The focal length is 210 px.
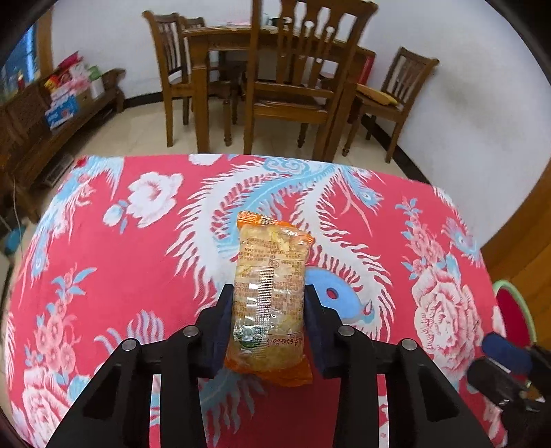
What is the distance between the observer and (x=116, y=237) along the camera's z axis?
0.479ft

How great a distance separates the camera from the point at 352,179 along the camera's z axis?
0.758 ft

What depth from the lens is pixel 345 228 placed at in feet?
0.597

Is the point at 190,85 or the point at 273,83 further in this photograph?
the point at 190,85

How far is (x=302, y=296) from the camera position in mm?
113

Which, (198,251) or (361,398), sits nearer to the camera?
(361,398)

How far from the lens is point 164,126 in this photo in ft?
4.588

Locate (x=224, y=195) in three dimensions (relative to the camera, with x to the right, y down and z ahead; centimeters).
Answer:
(-4.2, -3.6, 18.7)

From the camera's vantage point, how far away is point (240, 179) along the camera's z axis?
0.203 meters

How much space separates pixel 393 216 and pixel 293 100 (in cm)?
75.8

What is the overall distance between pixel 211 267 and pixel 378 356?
0.117 meters

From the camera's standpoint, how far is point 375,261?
164 millimetres

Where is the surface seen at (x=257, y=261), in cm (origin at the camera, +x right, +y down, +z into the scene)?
(-0.8, 1.5, 12.0)

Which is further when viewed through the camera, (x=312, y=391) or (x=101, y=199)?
(x=101, y=199)

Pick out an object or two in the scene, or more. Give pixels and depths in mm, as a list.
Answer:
- red floral tablecloth (120, 261): 134 mm
- snack packet (270, 293): 109 mm

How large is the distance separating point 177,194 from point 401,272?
214 millimetres

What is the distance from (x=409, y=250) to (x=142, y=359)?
8.71 inches

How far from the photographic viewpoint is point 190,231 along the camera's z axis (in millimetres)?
160
